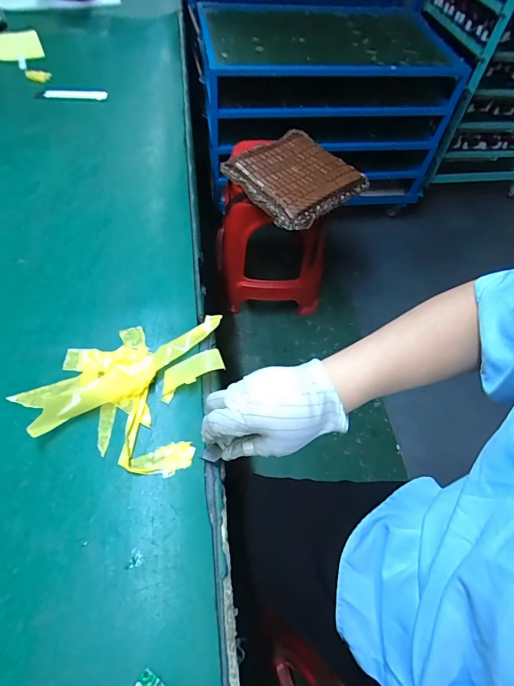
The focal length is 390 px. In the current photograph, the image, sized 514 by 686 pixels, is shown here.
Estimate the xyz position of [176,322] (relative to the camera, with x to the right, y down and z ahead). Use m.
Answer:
(-0.099, -0.024, 0.477)

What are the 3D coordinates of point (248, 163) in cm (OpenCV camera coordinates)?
(-2.3, -51.0, 111.7)

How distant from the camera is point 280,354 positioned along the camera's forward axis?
1334mm

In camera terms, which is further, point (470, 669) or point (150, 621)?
point (150, 621)

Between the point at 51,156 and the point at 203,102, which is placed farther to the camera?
the point at 203,102

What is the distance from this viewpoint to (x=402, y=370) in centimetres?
36.6

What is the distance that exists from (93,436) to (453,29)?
2.098 metres

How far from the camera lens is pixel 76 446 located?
0.388m

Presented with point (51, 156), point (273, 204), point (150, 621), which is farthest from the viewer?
point (273, 204)

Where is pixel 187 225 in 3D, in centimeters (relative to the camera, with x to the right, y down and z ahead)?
(-10.2, -17.3, 57.7)

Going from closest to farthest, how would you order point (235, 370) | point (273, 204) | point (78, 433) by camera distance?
point (78, 433) < point (273, 204) < point (235, 370)

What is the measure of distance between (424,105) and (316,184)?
69.2 centimetres

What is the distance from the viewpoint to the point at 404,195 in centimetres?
175.8

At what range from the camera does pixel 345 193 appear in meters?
1.073

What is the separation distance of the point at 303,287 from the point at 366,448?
580mm

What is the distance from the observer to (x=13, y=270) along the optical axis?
1.700 feet

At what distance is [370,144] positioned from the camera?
148.7 cm

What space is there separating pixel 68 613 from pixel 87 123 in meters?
0.803

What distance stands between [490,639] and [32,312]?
1.742ft

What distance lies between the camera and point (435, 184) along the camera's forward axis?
1.802 metres

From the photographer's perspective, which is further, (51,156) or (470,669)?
(51,156)

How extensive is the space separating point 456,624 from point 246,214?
41.90 inches

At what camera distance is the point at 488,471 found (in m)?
0.278
